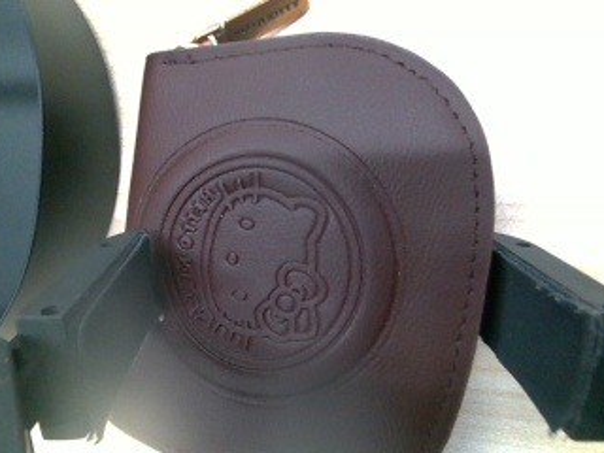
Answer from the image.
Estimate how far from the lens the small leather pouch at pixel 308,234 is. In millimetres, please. 88
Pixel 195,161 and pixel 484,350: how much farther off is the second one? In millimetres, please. 20
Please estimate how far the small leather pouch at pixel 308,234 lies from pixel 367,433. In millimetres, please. 45
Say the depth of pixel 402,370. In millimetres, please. 87
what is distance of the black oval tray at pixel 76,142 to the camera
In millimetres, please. 107
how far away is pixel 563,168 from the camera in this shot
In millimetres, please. 103
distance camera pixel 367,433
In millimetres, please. 90
